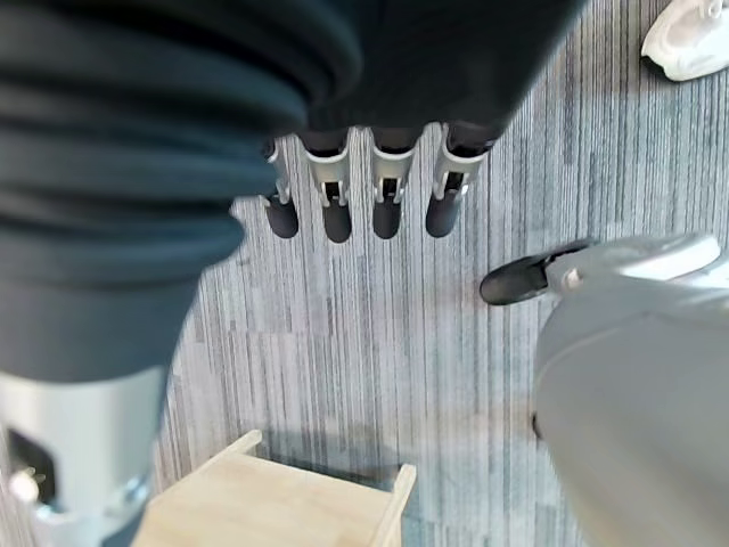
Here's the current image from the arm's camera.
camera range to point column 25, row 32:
4.1 cm
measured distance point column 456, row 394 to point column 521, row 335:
15.0 cm
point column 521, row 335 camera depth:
58.3 cm
